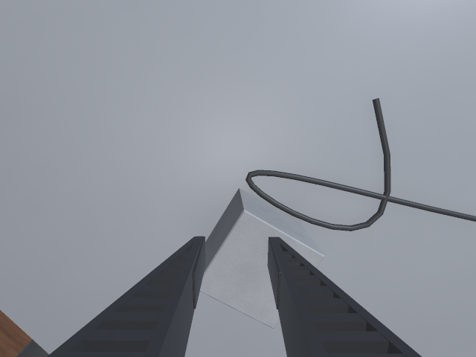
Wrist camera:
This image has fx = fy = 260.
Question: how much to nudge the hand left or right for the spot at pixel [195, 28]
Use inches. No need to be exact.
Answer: Estimate: 1 in to the left.

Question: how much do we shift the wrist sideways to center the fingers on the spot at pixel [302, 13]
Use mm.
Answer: 45 mm to the right to line up with the spot at pixel [302, 13].

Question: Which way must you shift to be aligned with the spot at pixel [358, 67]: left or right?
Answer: For the spot at pixel [358, 67], it's right.

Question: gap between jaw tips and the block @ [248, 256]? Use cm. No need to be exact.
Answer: Close to 5 cm.

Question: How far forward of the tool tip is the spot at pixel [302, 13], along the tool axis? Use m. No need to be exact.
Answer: I'd say 0.11 m.

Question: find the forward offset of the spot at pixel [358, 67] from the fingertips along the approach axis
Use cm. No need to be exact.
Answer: Around 11 cm forward.

